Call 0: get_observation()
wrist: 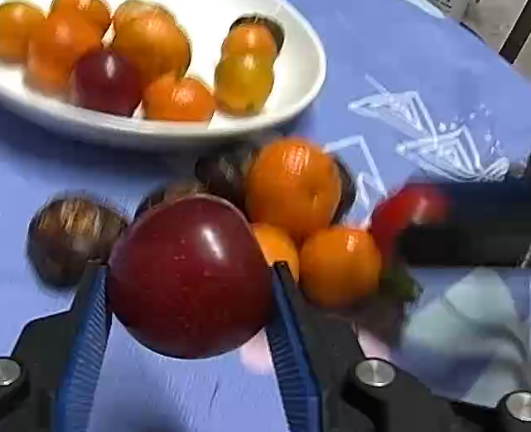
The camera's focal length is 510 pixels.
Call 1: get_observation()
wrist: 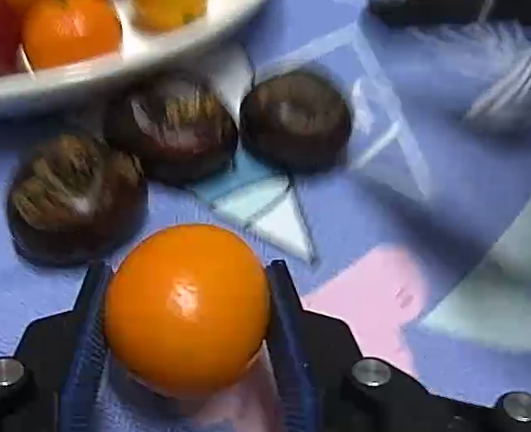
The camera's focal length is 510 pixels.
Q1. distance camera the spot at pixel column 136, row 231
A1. I'd say 155 mm.

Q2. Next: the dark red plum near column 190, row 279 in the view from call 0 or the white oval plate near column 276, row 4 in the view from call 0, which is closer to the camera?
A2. Closer: the dark red plum

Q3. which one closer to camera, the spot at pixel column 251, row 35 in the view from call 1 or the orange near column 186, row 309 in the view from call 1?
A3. The orange near column 186, row 309 in the view from call 1 is closer to the camera.

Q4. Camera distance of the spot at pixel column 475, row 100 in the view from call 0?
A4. About 437 mm from the camera.

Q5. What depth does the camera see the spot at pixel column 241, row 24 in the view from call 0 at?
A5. 329 mm from the camera.

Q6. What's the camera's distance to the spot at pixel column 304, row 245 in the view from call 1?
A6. 166 mm.

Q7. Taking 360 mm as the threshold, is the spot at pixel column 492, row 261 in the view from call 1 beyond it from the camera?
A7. No.

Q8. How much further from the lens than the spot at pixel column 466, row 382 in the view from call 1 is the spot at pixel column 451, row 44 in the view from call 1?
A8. Something like 102 mm.

